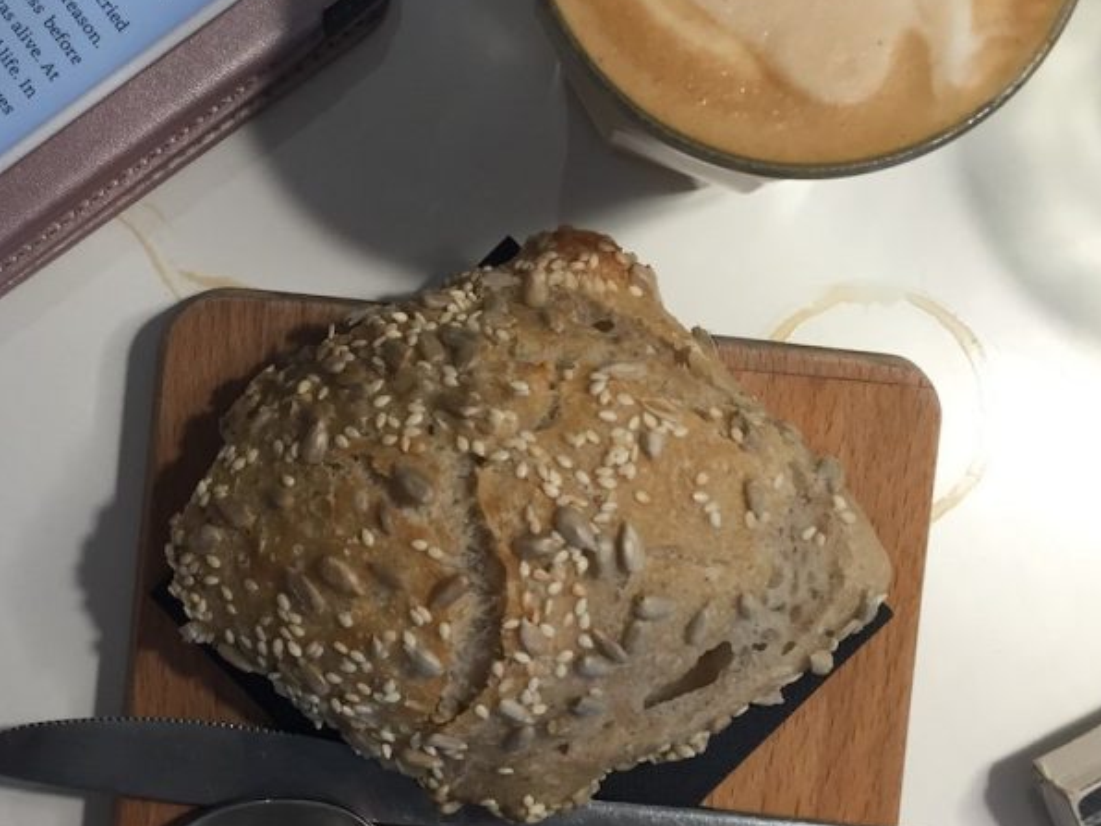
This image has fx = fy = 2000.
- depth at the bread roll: 34 centimetres
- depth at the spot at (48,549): 41 centimetres
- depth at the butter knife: 38 centimetres
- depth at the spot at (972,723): 40 centimetres
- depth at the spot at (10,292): 40 centimetres
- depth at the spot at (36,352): 41 centimetres
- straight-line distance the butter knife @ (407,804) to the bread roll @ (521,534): 7 centimetres
